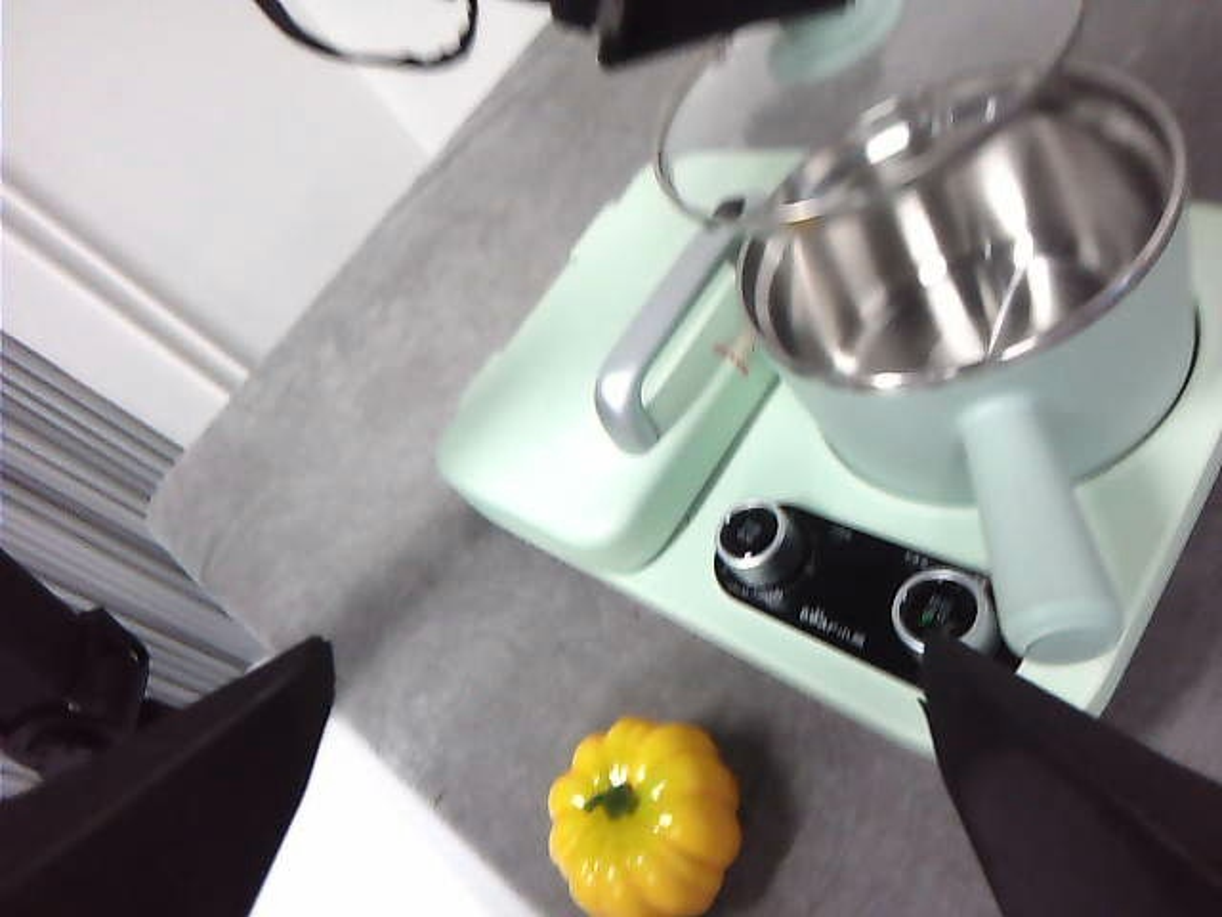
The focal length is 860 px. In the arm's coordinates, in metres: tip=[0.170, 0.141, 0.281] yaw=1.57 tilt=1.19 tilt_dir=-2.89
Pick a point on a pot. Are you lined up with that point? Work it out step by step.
Pot: at (923, 381)
Going straight down, the gripper lands: below the picture
Offset right in the picture ~ 0.039 m
Offset up in the picture ~ 0.151 m
Picture right, in the arm's axes = (cos(yaw), sin(yaw)) = (cos(1.57), sin(1.57)) = (0.001, 1.000)
Picture up, in the arm's axes = (-sin(yaw), cos(yaw)) = (-1.000, 0.001)
Move = offset right * picture right + offset up * picture up = 0.039 * (0.001, 1.000) + 0.151 * (-1.000, 0.001) = (-0.151, 0.039) m
Target = tip + move = (0.170, 0.141) + (-0.151, 0.039) = (0.019, 0.180) m
Distance to move = sqrt((-0.151)**2 + 0.039**2) = 0.156 m
Lined up (within 0.02 m)? 0.156 >= 0.02, so no
